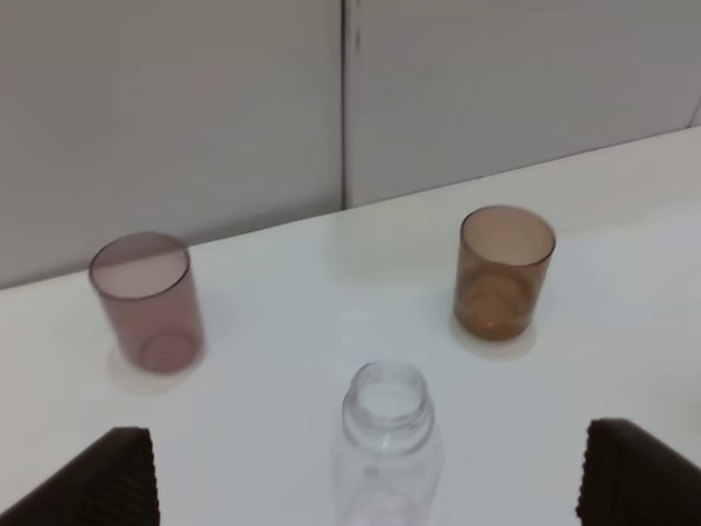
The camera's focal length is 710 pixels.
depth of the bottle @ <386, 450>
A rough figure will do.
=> 0.47 m
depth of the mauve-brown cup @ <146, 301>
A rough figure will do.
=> 0.47 m
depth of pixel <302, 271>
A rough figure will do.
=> 0.60 m
